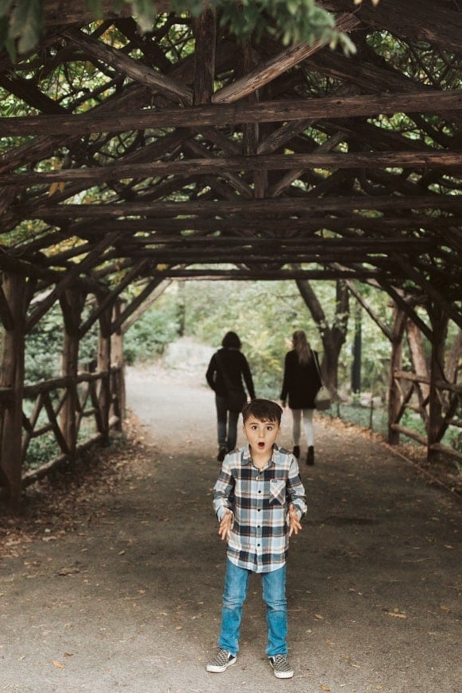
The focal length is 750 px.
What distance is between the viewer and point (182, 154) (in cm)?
797

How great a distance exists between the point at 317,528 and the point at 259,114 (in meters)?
4.97

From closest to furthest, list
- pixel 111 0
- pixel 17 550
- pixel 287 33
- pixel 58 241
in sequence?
1. pixel 287 33
2. pixel 111 0
3. pixel 17 550
4. pixel 58 241

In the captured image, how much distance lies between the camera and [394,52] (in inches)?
258

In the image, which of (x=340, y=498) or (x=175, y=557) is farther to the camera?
(x=340, y=498)

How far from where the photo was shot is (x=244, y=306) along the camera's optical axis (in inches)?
966

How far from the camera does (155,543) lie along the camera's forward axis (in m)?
7.43

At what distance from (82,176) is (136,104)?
2.74ft

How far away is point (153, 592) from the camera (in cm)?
589

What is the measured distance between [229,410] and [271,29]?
29.3ft

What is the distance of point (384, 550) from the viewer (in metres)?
7.24

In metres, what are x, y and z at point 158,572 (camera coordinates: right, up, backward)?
(-0.63, -1.97, -6.43)

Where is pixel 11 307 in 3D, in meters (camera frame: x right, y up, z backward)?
(-2.41, 0.42, -8.33)

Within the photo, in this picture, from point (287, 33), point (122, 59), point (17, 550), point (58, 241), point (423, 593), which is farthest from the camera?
point (58, 241)

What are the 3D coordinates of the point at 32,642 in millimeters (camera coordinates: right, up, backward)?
(-1304, -1949, -4864)

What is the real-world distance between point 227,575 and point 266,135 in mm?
4177

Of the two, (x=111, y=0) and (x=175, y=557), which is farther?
(x=175, y=557)

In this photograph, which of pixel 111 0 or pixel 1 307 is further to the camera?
pixel 1 307

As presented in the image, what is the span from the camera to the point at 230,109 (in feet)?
14.8

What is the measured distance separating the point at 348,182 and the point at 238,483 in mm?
4631

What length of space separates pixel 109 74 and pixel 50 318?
10017 mm

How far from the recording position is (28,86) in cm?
506

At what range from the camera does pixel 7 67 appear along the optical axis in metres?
4.26
